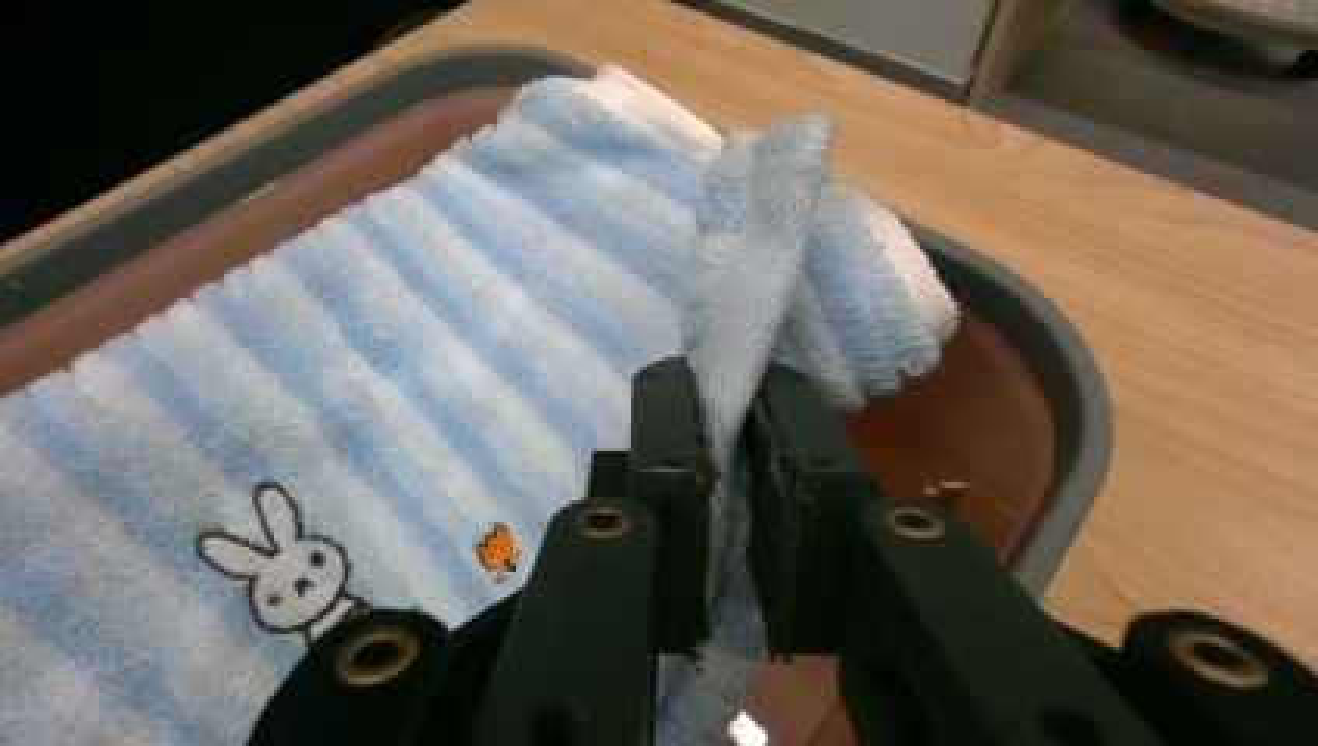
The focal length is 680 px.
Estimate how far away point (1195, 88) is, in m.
1.26
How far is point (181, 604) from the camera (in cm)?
11.1
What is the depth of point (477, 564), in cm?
12.0
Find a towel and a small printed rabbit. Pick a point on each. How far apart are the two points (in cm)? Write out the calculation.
Towel: at (303, 458), depth ≈ 12.5 cm
Small printed rabbit: at (293, 567), depth ≈ 11.7 cm
Offset across the image ≈ 1.8 cm
Depth offset = 12.5 − 11.7 = 0.8 cm
Total distance = √(offset across the image² + depth offset²) = √(1.8² + 0.8²) = 2.0 cm
